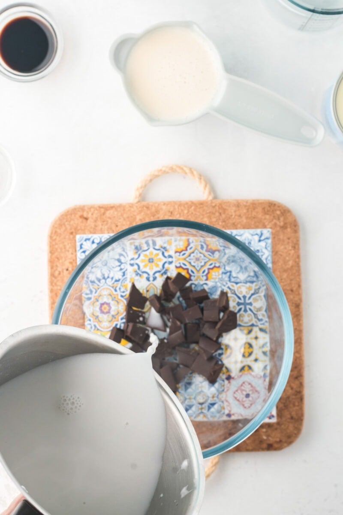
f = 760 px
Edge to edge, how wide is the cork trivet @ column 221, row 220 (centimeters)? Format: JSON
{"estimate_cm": 20.2}
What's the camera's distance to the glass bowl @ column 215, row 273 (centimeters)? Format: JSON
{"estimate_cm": 59.3}
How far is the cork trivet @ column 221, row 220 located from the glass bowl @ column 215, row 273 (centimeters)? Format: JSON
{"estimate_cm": 4.3}
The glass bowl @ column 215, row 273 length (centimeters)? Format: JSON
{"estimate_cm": 18.0}
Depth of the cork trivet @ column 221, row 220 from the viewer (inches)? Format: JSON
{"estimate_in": 23.6}
